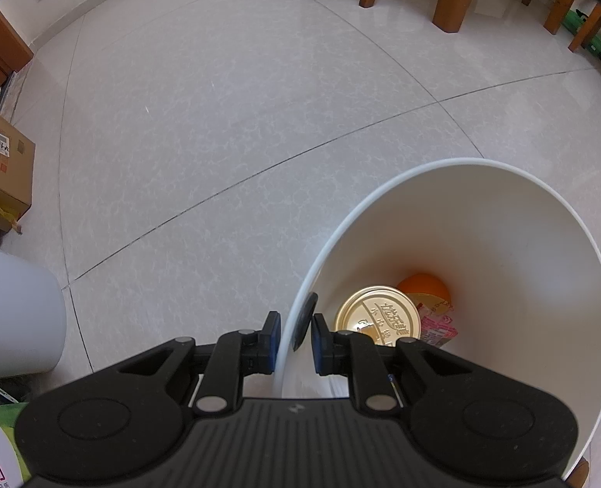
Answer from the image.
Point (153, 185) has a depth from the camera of 16.2 inches.
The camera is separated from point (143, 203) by 15.9 inches.
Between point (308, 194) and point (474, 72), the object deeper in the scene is point (474, 72).
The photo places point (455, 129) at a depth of 17.0 inches.
